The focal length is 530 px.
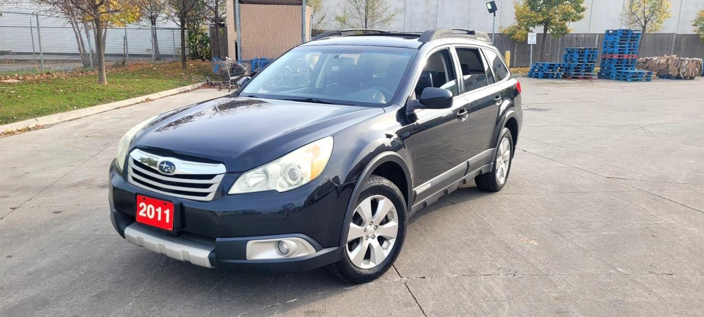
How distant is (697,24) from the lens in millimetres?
36188

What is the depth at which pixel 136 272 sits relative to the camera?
367 centimetres

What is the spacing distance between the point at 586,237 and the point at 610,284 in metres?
0.95

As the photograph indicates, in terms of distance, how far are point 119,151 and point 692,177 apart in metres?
6.69

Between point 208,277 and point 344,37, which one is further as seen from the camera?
point 344,37

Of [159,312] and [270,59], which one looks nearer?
[159,312]

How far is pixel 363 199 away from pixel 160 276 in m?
1.50

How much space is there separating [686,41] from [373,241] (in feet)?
136

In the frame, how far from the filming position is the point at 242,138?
10.4 feet

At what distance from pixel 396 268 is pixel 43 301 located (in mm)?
2293

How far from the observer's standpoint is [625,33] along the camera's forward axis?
24953mm

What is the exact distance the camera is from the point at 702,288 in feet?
11.8

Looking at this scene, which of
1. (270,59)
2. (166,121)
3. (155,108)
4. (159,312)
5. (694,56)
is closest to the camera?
(159,312)

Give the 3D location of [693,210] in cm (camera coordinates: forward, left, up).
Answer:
(535, -346, -52)

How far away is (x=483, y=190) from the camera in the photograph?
584 centimetres

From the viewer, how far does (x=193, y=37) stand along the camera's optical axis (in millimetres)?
26906

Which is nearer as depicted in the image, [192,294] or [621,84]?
[192,294]

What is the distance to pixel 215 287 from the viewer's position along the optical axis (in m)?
3.45

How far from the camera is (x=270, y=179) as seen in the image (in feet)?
9.78

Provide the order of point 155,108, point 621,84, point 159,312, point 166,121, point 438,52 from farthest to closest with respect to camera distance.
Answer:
point 621,84 > point 155,108 > point 438,52 > point 166,121 > point 159,312

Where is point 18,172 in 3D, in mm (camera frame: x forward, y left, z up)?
(6465, 4076, -168)

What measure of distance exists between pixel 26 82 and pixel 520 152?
1404cm

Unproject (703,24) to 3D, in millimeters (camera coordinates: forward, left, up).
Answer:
(35656, -23746, 9060)
